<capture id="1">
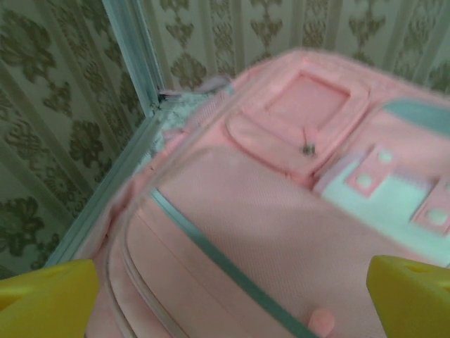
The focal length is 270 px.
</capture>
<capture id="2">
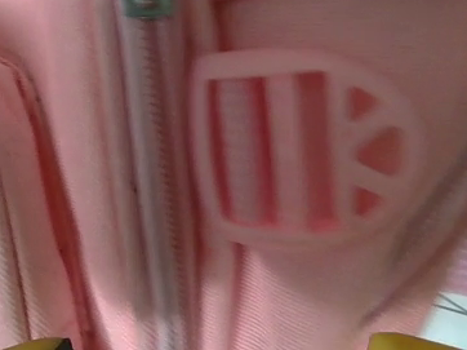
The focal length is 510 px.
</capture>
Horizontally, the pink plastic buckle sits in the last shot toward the right.
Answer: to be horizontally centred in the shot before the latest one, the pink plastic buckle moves left.
